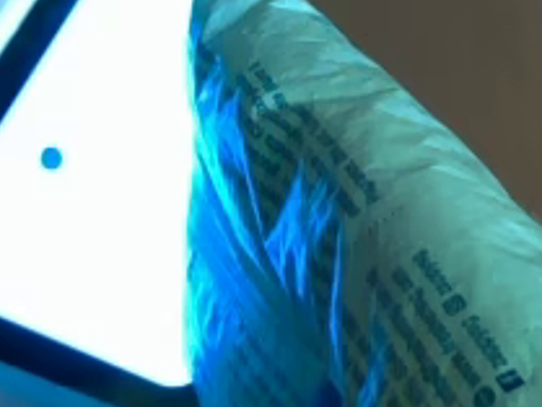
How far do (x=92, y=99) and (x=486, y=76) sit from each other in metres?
0.124

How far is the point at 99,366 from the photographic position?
0.158 metres

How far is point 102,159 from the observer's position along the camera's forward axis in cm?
15.6

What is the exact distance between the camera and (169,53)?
0.162 m

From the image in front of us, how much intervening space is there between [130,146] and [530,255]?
0.096 metres

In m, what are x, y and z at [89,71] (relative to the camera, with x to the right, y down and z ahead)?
(-0.030, -0.023, 0.154)

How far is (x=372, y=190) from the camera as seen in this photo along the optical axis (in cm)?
8.4

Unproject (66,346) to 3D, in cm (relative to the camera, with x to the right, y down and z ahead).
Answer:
(-3.3, 2.3, 15.4)

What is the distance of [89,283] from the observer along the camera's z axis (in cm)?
15.6

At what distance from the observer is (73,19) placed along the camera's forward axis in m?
0.151

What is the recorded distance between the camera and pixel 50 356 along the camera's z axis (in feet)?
0.500

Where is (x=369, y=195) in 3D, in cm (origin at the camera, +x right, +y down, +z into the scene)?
(1.0, -0.1, 8.4)

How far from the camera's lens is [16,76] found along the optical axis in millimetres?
146

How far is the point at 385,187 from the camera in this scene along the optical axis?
0.275 ft
